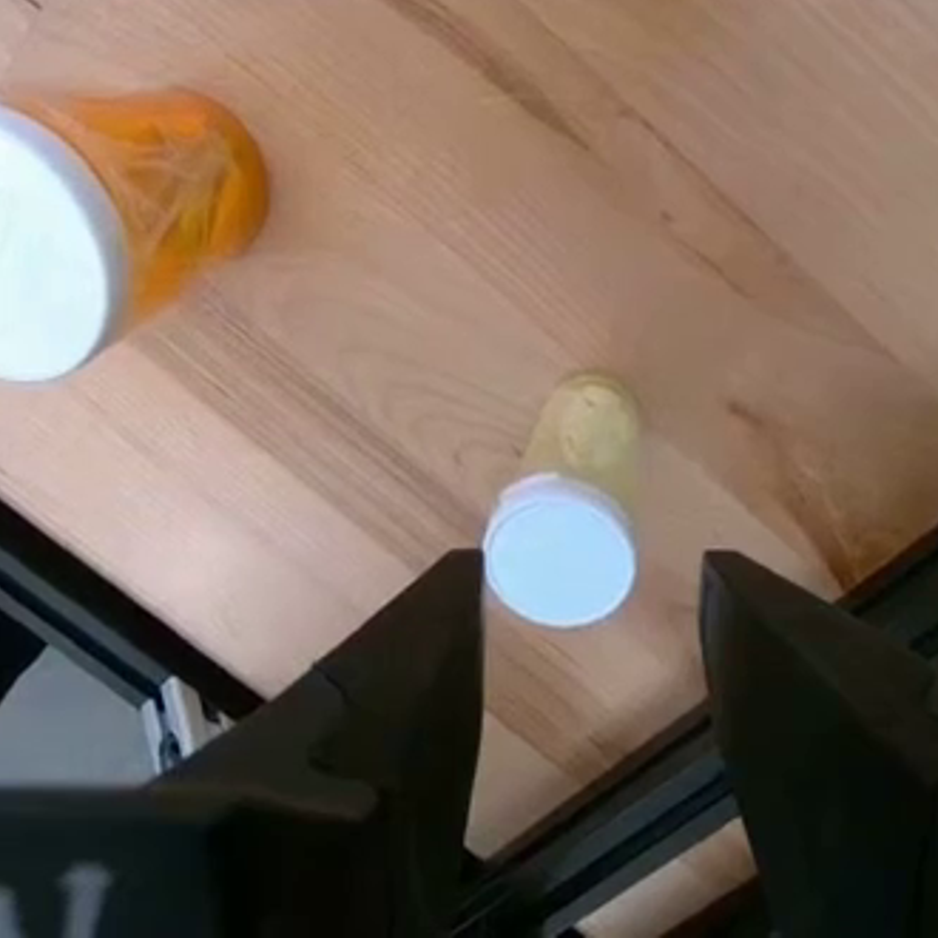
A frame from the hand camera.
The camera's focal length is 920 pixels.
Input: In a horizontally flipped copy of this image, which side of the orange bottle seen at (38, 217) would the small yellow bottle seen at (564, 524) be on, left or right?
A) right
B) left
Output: B)
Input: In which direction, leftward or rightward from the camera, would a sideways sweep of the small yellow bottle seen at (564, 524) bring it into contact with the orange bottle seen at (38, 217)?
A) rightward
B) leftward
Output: B)
